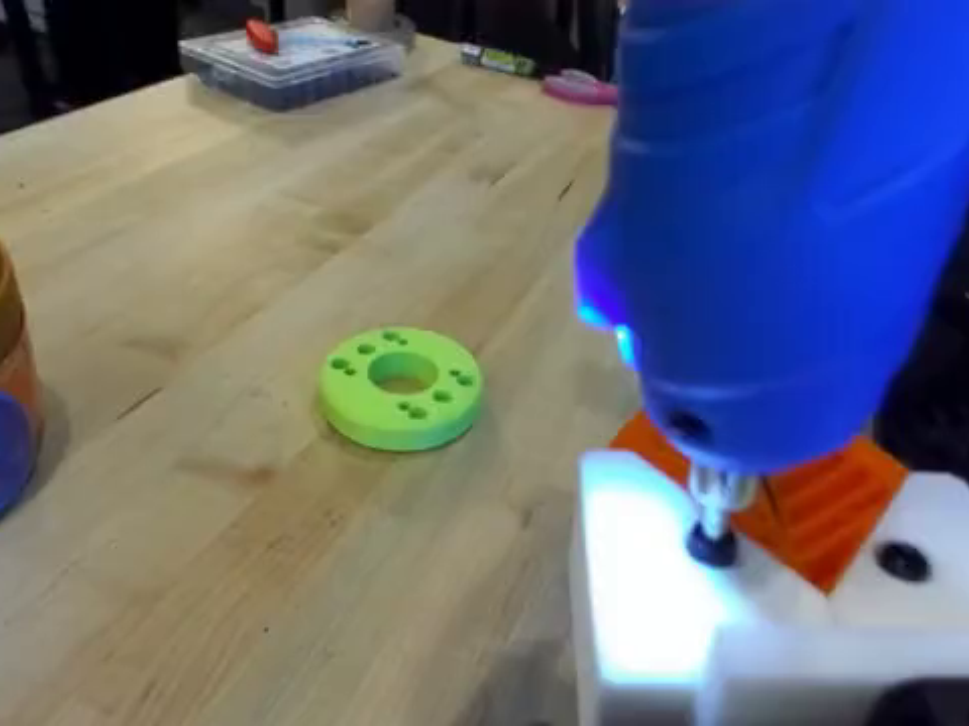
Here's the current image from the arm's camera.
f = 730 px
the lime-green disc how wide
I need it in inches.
3.3 inches
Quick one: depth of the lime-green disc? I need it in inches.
16.5 inches
